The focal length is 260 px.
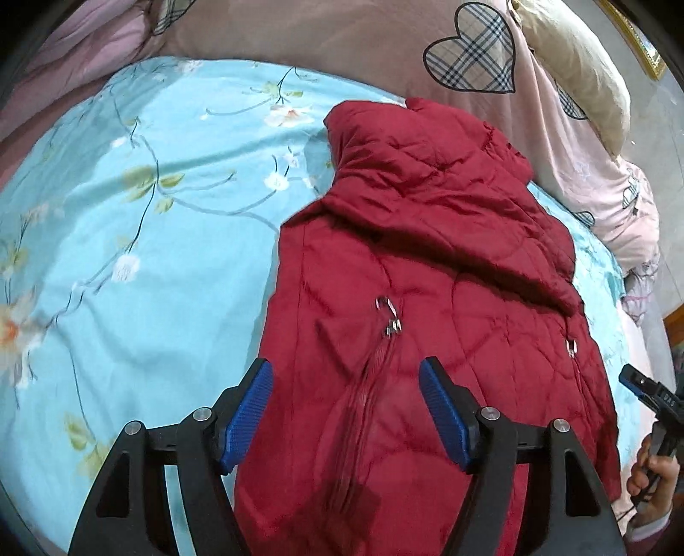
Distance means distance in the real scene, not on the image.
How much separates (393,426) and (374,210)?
170mm

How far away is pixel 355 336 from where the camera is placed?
0.548ft

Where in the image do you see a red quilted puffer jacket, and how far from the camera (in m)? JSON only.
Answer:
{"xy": [427, 265], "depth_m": 0.230}

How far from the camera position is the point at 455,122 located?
0.326 meters

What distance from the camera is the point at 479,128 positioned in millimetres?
332

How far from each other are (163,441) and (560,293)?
1.330 ft

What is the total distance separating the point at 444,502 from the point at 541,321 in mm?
254

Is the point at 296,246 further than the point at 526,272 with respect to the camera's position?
No

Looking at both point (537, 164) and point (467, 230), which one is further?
point (537, 164)

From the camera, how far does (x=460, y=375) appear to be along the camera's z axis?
19.3 centimetres

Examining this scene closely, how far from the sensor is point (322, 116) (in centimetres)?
32.3

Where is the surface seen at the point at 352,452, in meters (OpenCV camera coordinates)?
(0.004, 0.097, 0.139)

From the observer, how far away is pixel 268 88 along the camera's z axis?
12.28 inches

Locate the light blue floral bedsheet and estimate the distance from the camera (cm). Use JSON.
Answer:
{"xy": [128, 256], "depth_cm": 16.7}

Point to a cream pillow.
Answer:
[576, 64]

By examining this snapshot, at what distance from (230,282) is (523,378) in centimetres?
29.5

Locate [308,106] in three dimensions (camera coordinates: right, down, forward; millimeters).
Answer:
(-55, -274, 322)

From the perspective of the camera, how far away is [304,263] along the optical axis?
0.636ft

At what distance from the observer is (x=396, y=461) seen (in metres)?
0.147

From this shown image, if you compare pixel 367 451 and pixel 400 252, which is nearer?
pixel 367 451
